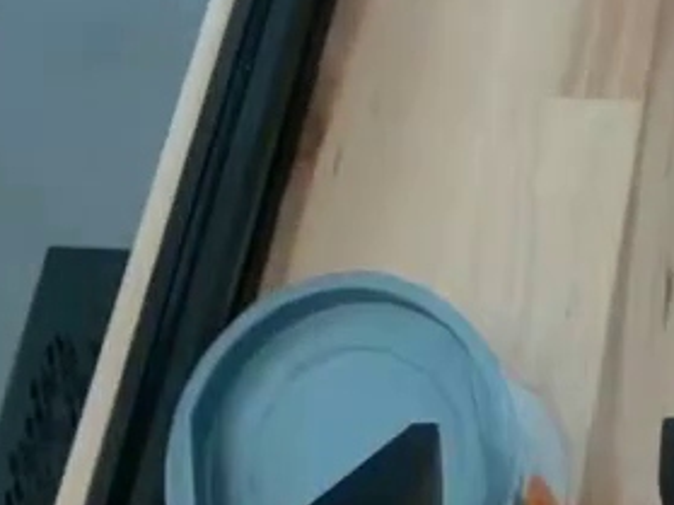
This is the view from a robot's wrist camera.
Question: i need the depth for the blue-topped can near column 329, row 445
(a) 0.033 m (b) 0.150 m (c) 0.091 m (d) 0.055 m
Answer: b

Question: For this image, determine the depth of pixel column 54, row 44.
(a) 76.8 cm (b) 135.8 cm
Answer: b

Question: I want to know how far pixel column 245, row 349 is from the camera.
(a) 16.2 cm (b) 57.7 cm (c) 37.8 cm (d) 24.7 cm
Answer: a

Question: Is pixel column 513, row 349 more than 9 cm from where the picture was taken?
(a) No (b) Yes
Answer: b

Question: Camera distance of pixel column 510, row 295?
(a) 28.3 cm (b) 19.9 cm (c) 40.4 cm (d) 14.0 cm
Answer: b

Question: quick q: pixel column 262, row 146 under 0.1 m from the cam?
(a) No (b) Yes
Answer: a

